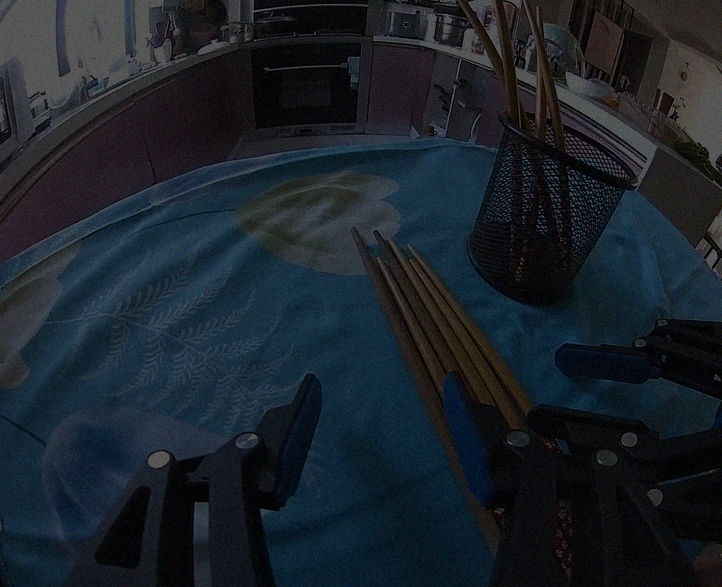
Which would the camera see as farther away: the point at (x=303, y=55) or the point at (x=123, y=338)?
the point at (x=303, y=55)
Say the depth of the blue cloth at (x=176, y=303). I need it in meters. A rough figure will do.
0.16 m
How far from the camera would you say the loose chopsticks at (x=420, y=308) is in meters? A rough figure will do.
0.17 m
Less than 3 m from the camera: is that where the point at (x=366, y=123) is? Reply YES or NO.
YES
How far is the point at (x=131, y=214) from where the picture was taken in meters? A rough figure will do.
0.22 m
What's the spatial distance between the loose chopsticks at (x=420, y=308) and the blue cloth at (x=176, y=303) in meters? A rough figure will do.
0.14 m
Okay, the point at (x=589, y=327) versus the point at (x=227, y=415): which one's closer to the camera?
the point at (x=227, y=415)
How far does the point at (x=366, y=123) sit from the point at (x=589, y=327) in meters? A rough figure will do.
2.32 m
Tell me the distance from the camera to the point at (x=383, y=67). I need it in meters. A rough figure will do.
1.75 m
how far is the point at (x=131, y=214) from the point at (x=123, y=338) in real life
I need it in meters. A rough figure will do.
0.14 m
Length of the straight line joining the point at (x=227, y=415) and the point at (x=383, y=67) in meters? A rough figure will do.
2.30 m
